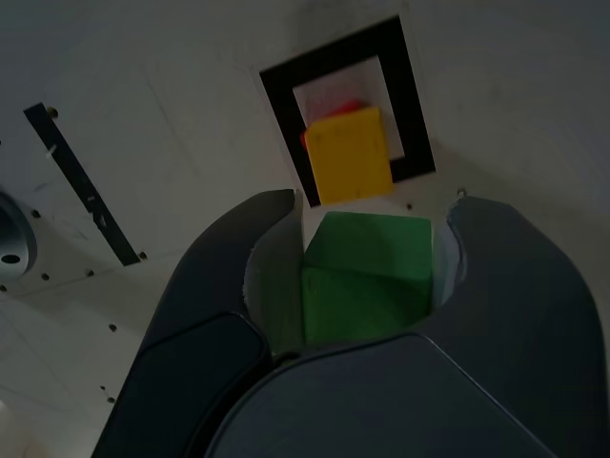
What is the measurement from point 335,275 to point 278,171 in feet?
0.63

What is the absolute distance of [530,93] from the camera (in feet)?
0.79

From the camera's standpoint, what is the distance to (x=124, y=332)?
1.270 ft

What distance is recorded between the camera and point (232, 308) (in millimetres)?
73

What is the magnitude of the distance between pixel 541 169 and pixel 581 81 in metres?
0.06

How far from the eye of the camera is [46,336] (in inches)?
16.07

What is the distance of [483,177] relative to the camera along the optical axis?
26.7 cm

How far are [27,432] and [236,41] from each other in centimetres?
57.7

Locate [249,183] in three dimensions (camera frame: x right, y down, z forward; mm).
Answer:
(-42, -36, 294)

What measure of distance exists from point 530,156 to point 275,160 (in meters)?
0.18

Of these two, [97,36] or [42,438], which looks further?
[42,438]

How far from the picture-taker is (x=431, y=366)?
2.24 inches

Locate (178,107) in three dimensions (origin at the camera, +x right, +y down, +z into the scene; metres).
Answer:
(-0.092, -0.091, 0.275)

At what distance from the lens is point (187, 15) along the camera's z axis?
0.25m

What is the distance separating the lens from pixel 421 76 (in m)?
0.24

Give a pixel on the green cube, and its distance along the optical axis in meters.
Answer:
(367,271), 0.102 meters

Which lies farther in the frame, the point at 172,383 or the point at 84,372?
the point at 84,372

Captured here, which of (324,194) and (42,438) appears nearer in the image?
(324,194)
